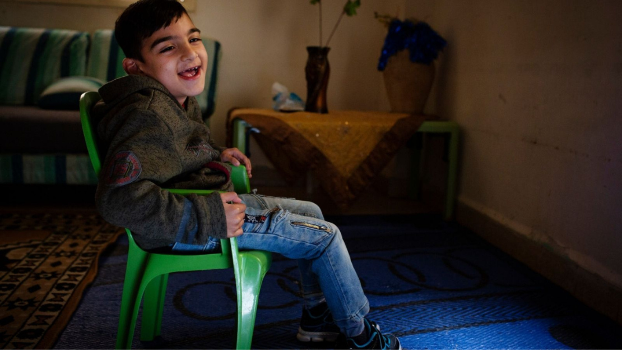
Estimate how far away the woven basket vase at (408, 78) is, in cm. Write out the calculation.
Edge pixels: (406, 49), (406, 113)
Real span: about 30.6 cm
Span in the image = 113 - 49 = 64 px
Focal length: about 490 px
Distance from the camera = focal length * real span / span in the image = 490 * 30.6 / 64 = 234.3 cm
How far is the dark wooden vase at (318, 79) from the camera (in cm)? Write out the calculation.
Edge pixels: (317, 46), (317, 112)
Real span: about 31.6 cm
Span in the image = 112 - 46 = 66 px
Distance from the camera = focal length * real span / span in the image = 490 * 31.6 / 66 = 234.6 cm
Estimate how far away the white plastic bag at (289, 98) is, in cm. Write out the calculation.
Edge pixels: (272, 102), (304, 102)
Real span: about 15.7 cm
Span in the image = 304 - 272 = 32 px
Distance from the camera = focal length * real span / span in the image = 490 * 15.7 / 32 = 240.4 cm
